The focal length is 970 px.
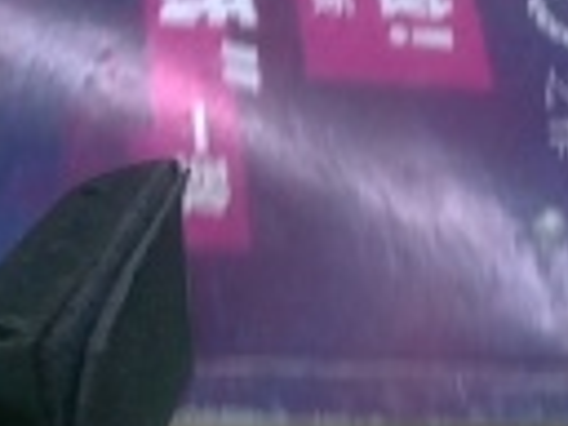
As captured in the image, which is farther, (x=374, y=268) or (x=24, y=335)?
(x=374, y=268)

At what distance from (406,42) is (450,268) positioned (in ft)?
0.100

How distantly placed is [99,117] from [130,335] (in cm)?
4.7

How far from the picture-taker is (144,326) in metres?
0.080

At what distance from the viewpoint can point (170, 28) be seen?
122 mm

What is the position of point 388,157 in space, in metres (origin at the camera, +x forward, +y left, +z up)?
(0.120, -0.013, 0.007)

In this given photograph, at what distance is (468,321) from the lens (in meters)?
0.115

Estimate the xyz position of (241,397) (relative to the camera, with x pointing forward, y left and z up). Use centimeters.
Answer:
(11.0, 0.4, -2.0)

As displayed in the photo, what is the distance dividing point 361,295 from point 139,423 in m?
0.042

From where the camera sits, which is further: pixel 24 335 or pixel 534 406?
pixel 534 406

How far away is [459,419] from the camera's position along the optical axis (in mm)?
112

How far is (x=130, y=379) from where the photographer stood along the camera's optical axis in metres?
0.077

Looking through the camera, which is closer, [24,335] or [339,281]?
[24,335]

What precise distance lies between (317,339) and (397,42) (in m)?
0.040

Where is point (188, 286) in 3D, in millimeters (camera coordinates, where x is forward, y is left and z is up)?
(99, 9, -7)

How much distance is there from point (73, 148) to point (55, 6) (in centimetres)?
1.9

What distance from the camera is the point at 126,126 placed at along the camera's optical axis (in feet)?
0.387

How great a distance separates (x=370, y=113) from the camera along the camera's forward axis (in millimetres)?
121

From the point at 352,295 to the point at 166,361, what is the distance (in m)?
0.035

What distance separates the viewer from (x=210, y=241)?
0.108 metres

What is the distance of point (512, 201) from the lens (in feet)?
0.393
